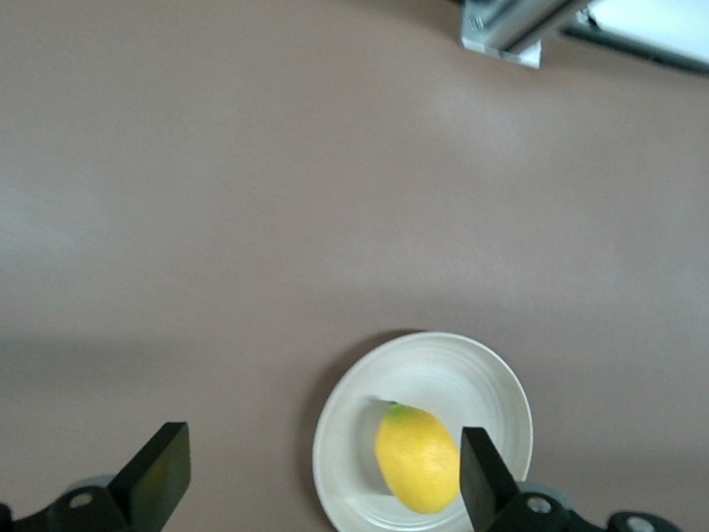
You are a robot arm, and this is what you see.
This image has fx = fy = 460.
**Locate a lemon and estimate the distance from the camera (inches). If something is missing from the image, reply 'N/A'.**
column 416, row 459, 13.3 inches

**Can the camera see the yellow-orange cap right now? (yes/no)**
no

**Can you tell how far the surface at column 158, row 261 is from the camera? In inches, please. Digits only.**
14.0

